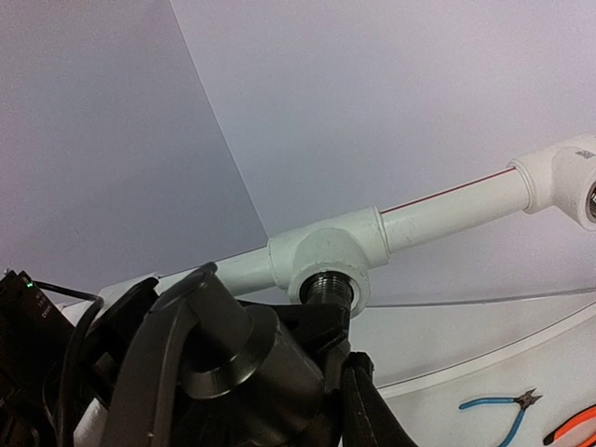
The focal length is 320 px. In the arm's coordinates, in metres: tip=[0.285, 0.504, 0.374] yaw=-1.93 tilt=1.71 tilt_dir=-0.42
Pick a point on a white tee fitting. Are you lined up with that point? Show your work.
White tee fitting: pixel (326, 251)
Going straight down, the gripper lands: below the picture
Error right in the picture ≈ 0.025 m
Error up in the picture ≈ 0.059 m
Picture right, in the arm's axes = (cos(yaw), sin(yaw)) = (cos(-1.93), sin(-1.93)) = (-0.352, -0.936)
Picture up, in the arm's axes = (-sin(yaw), cos(yaw)) = (0.936, -0.352)
Move = error right * picture right + error up * picture up = 0.025 * (-0.352, -0.936) + 0.059 * (0.936, -0.352) = (0.046, -0.044) m
Goal = tip + move = (0.285, 0.504) + (0.046, -0.044) = (0.331, 0.460) m
Length of the move = sqrt(0.046^2 + (-0.044)^2) = 0.064 m
Lined up (within 0.02 m)? 0.064 >= 0.02, so no
